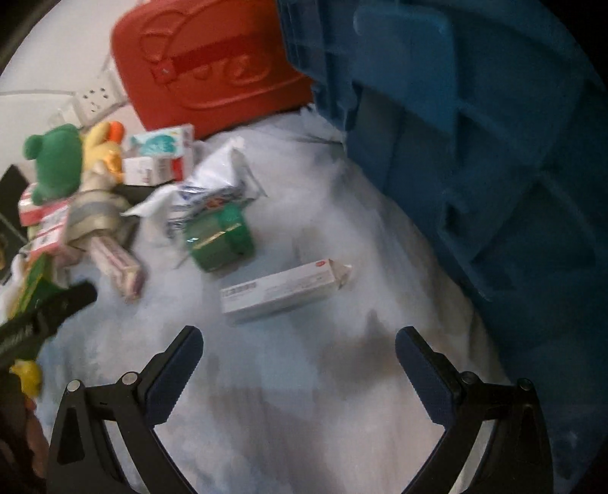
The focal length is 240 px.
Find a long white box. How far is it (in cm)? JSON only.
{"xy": [281, 289], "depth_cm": 14.1}
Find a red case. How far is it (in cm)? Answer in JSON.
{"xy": [213, 65], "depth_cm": 17.1}
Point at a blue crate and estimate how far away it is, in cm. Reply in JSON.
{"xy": [475, 152], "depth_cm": 4.7}
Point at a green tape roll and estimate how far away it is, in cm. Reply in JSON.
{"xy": [220, 236], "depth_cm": 14.0}
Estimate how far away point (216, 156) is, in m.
0.138
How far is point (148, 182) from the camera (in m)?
0.179
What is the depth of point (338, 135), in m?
0.200
